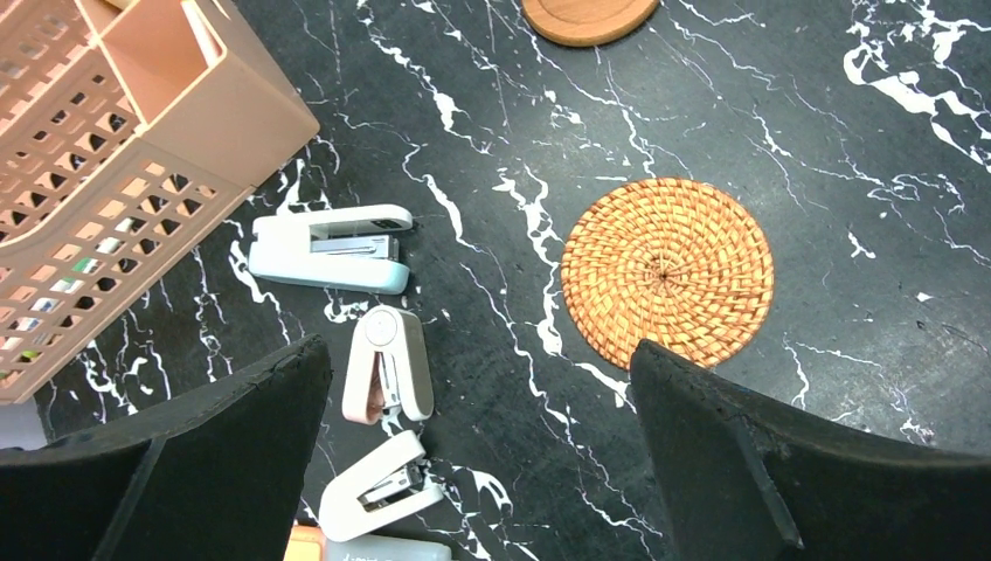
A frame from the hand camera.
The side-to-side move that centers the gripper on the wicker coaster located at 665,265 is 97 mm right.
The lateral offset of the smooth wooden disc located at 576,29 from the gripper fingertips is 57 mm right.
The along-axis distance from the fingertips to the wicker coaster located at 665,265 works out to 96 mm.
